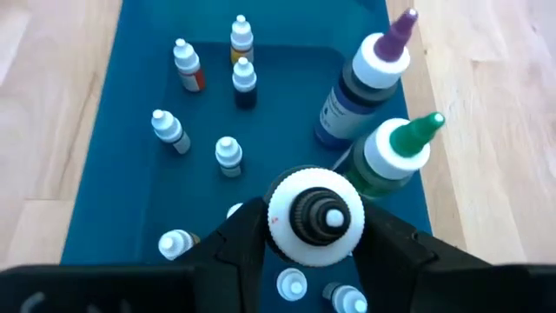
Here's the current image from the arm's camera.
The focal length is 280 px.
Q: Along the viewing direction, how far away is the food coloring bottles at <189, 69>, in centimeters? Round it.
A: It's roughly 22 centimeters from the lens.
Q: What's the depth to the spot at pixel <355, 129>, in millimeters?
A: The depth is 199 millimeters.
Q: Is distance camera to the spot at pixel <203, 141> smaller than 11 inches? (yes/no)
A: yes
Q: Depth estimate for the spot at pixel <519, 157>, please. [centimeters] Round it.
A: 25 centimeters, roughly.
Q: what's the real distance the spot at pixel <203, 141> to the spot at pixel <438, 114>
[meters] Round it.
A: They're about 0.17 meters apart.
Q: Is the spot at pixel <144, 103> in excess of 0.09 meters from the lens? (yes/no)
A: yes
